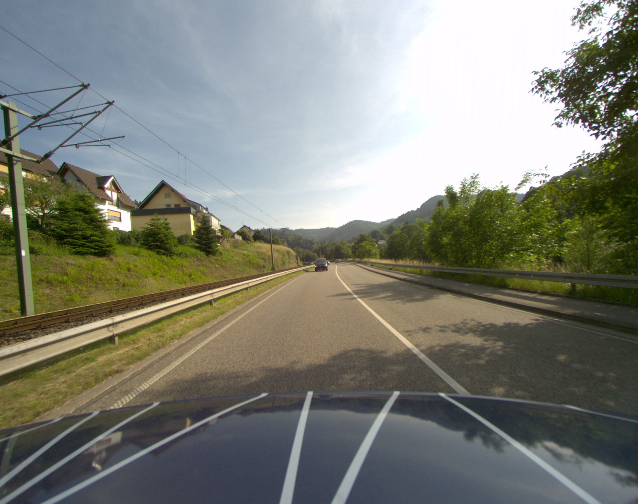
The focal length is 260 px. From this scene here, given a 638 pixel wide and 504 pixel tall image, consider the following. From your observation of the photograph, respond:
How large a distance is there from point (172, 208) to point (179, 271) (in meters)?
34.6

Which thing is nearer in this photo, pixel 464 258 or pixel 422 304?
pixel 422 304

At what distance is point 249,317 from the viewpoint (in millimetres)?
7696

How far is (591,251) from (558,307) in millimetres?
28123

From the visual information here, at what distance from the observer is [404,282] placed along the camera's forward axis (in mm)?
17767

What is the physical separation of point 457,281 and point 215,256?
30109mm

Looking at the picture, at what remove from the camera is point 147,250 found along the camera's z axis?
943 inches

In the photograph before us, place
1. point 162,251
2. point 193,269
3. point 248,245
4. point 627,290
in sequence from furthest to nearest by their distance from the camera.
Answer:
1. point 248,245
2. point 193,269
3. point 162,251
4. point 627,290

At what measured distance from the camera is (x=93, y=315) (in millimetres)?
7092

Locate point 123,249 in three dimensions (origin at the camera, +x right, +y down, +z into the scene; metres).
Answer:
(-16.68, -0.21, 21.26)

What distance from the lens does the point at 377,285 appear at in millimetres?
16295

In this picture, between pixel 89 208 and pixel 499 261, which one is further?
pixel 89 208

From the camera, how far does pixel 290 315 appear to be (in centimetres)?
790

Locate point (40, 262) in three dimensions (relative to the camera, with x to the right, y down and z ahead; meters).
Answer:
(-15.21, 0.58, 13.42)

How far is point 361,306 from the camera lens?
9.29m

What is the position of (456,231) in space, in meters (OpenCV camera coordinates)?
(7.35, -1.05, 14.11)

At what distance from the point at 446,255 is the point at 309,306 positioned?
1171 centimetres

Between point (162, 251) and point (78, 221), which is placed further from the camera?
point (162, 251)

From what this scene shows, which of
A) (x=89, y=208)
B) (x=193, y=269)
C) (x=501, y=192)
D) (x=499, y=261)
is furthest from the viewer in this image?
(x=193, y=269)

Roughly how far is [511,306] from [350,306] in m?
4.94

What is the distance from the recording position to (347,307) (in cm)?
911

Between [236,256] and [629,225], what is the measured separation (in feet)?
129

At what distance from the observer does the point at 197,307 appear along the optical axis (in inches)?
273
